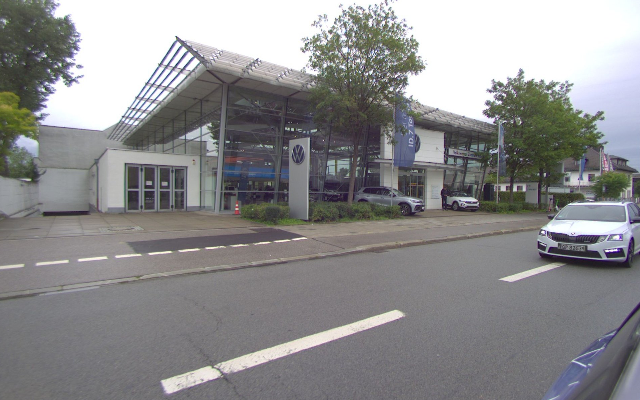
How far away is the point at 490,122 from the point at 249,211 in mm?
22472

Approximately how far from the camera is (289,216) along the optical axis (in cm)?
1579

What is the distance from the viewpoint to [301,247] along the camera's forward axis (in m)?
9.54

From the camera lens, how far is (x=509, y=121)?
28.8 m

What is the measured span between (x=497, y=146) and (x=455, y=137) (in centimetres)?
571

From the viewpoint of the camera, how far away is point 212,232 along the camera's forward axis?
443 inches

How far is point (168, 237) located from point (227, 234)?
179 cm

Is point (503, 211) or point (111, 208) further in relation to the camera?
point (503, 211)

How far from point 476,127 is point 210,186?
76.1ft

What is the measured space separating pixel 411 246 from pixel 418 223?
19.4 ft

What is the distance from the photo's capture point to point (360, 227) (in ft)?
45.6

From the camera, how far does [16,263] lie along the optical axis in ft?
22.2

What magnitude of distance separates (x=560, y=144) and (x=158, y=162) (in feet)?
108

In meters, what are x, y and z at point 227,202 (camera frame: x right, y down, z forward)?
(-6.23, 0.17, 22.22)

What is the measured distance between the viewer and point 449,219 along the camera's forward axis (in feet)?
61.6

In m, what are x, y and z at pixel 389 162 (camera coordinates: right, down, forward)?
(4.70, -2.43, 22.52)

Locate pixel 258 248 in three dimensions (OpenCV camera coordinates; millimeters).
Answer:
(-1696, 1286, 9229)

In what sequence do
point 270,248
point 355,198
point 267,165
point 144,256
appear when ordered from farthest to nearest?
point 267,165, point 355,198, point 270,248, point 144,256

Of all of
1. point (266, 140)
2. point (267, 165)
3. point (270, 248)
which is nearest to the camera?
point (270, 248)

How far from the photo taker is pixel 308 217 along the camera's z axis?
1524 cm

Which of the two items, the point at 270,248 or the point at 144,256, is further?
the point at 270,248

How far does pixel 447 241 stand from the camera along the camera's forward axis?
1147 centimetres

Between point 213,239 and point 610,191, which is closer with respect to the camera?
point 213,239
